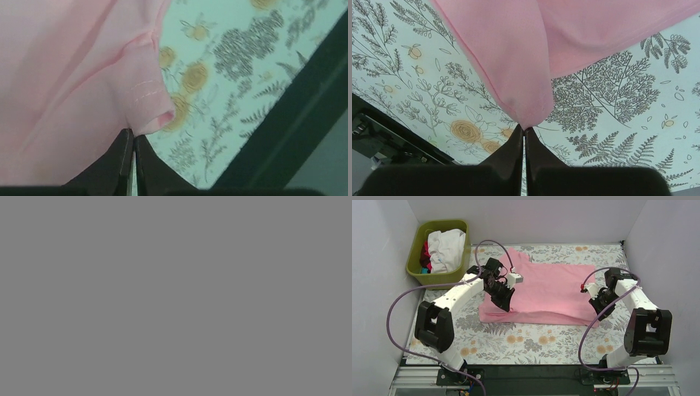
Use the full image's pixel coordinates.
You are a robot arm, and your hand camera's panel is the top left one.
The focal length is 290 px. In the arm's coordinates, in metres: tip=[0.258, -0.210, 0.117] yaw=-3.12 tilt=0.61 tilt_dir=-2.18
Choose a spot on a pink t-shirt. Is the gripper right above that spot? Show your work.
Pink t-shirt: at (15, 32)
Where the gripper would land: (97, 92)
Offset right in the picture ≈ -0.049 m
Offset up in the picture ≈ 0.040 m
Picture right, in the arm's axes = (cos(yaw), sin(yaw)) = (cos(-3.12), sin(-3.12)) = (-1.000, -0.022)
Picture up, in the arm's axes = (-sin(yaw), cos(yaw)) = (0.022, -1.000)
Move = offset right × picture right + offset up × picture up = -0.049 × (-1.000, -0.022) + 0.040 × (0.022, -1.000) = (0.050, -0.039) m
Goal = tip + move = (0.258, -0.210) + (0.050, -0.039) = (0.308, -0.249) m
Distance to move = √(0.050² + (-0.039)²) = 0.063 m
Lined up (within 0.02 m)? 0.063 ≥ 0.02, so no
